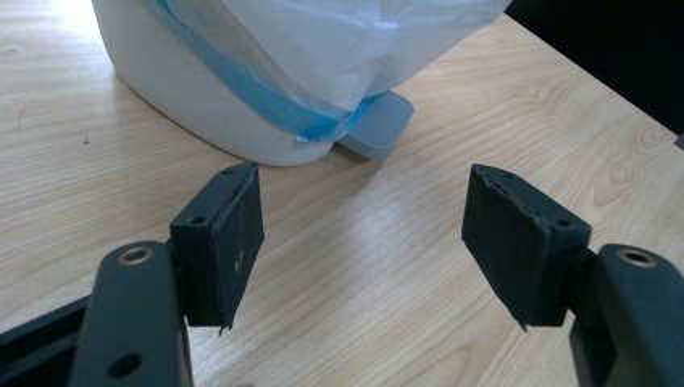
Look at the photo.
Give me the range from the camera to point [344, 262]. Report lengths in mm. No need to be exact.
199
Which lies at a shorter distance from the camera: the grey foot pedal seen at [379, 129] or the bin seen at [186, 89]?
bin
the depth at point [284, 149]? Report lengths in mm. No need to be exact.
208
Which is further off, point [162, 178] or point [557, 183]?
point [557, 183]
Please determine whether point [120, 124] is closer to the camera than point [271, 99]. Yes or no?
No
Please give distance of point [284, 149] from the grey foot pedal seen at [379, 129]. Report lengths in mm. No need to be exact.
66
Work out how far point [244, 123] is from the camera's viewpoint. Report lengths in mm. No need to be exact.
193
